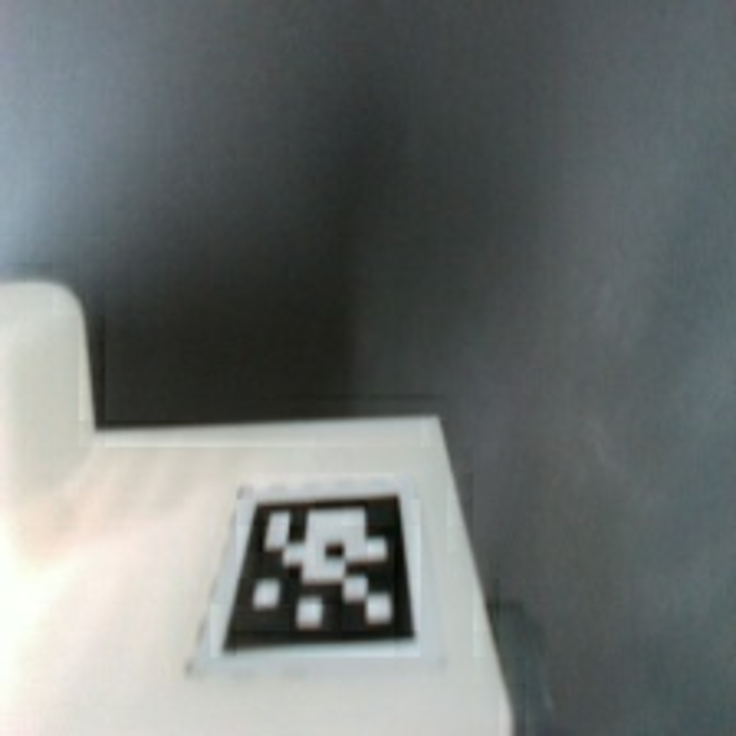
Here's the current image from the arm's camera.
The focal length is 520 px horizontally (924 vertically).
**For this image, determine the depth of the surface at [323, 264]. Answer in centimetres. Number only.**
11.4

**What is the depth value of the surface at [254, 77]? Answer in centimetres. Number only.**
10.6

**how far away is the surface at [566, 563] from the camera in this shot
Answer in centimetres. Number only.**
13.0

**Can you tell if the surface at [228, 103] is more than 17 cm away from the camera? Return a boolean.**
False

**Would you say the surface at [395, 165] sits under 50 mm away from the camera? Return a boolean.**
False

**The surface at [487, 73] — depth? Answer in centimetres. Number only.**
10.8

